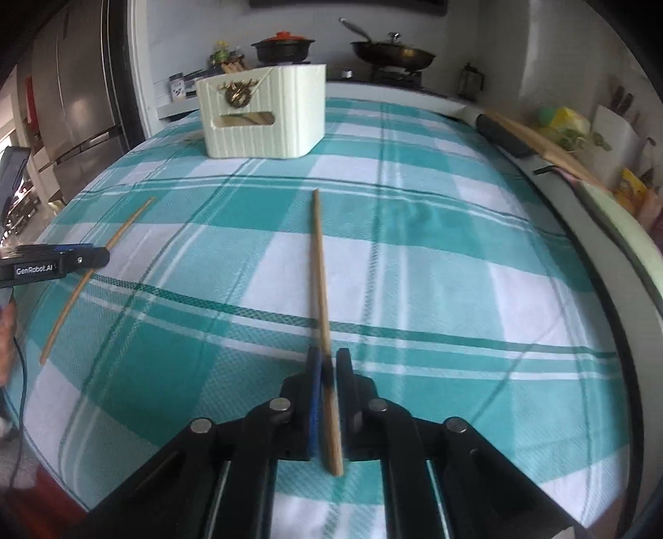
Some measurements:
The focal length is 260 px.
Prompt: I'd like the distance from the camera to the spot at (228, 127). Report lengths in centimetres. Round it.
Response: 27cm, roughly.

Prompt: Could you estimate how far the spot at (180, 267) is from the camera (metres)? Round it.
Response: 0.18m.

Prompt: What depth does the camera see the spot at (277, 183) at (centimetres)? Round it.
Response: 26cm or so.

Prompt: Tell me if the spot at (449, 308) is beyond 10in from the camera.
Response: no

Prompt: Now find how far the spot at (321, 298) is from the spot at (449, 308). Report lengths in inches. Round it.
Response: Straight line: 3in.

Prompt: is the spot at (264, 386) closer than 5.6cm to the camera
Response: no

